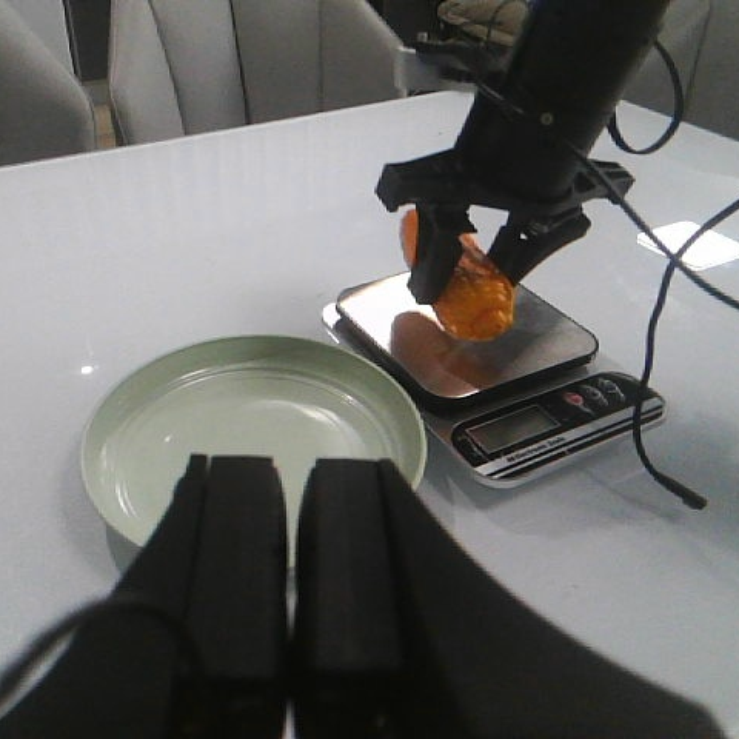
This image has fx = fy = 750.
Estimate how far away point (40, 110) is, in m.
1.01
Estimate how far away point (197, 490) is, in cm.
10.2
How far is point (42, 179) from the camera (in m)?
0.81
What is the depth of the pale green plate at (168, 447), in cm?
42.2
